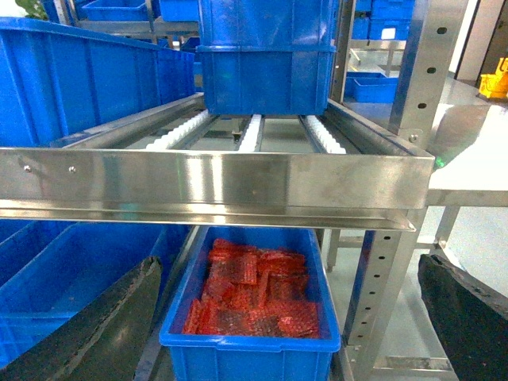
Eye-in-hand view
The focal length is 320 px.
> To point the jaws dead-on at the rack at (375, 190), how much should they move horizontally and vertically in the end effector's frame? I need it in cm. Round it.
13 cm to the right, then 12 cm down
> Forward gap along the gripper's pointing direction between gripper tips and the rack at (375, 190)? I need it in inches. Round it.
approx. 10 in
